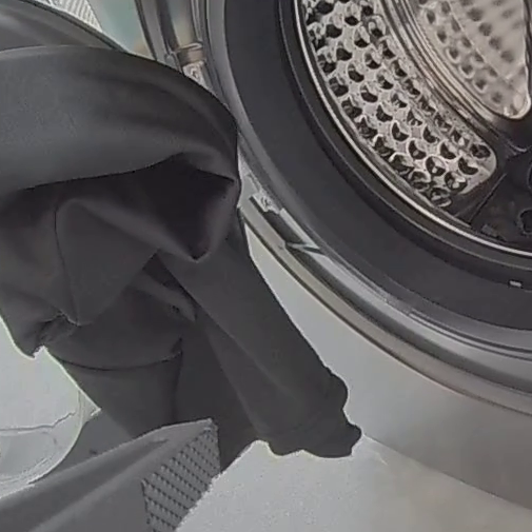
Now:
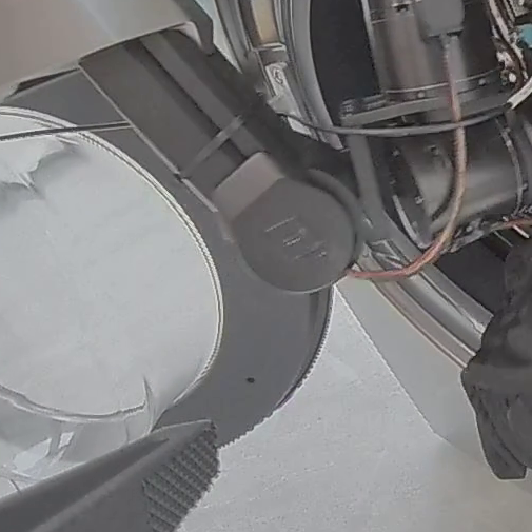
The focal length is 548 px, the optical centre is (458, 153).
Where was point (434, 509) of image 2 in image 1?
[370, 508]
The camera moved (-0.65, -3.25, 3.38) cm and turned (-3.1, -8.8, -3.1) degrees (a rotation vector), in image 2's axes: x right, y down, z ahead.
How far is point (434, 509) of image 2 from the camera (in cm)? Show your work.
Same point in image 1: (370, 508)
Lens distortion: too large to triangulate
Depth ~ 56.7 cm
